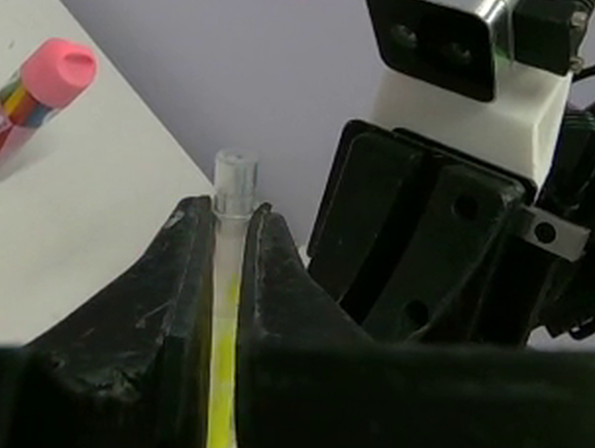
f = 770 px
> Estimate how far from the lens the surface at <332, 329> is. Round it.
Approximately 0.09 m
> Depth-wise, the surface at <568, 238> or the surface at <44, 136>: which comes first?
The surface at <568, 238>
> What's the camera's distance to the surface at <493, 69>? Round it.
Approximately 0.22 m
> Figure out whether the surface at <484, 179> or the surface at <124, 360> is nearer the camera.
The surface at <124, 360>
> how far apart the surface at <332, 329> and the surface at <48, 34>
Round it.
Approximately 0.72 m
